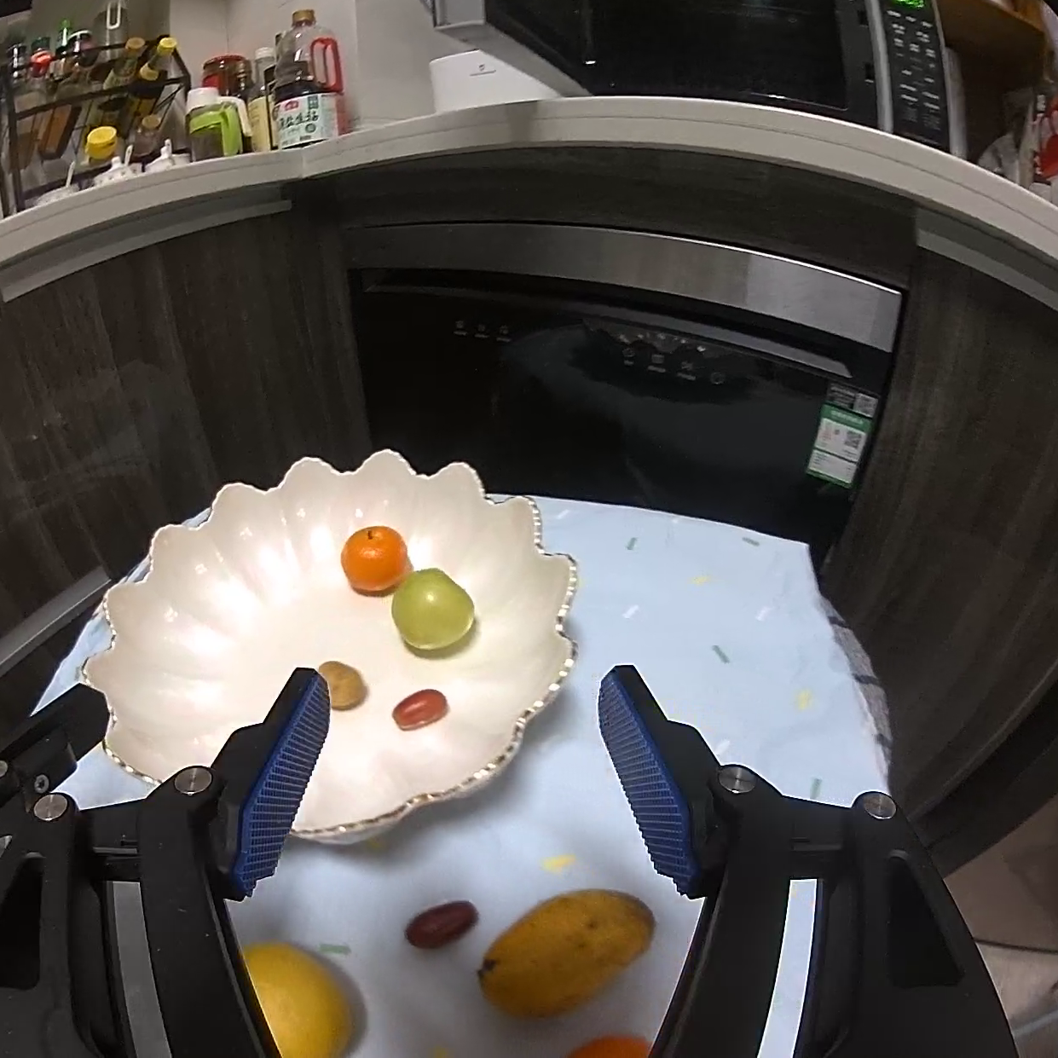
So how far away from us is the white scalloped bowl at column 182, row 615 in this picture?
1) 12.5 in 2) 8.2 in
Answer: 1)
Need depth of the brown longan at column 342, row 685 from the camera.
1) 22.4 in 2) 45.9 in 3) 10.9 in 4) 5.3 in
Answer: 3)
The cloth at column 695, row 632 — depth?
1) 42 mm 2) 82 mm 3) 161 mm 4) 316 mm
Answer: 4)
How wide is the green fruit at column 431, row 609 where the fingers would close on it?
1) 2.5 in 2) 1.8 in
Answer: 2)
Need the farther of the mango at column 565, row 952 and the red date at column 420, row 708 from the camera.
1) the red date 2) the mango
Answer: 1)
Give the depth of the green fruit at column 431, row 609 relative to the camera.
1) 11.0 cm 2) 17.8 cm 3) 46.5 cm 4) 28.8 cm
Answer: 4)
